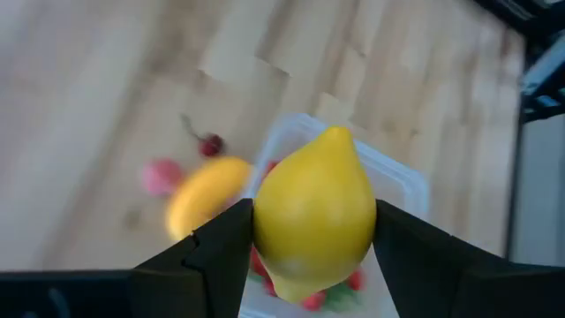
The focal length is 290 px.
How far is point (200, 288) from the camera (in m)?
0.06
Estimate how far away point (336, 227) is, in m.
0.09
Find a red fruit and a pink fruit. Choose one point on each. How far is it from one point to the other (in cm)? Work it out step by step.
Red fruit: at (312, 304), depth: about 25.9 cm
Pink fruit: at (161, 173), depth: about 23.8 cm
Difference in the image plane: about 17.5 cm
Depth difference = 25.9 - 23.8 = 2.1 cm
Distance = sqrt(difference in the image plane^2 + depth difference^2) = sqrt(17.5^2 + 2.1^2) = 17.6 cm
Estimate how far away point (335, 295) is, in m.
0.26
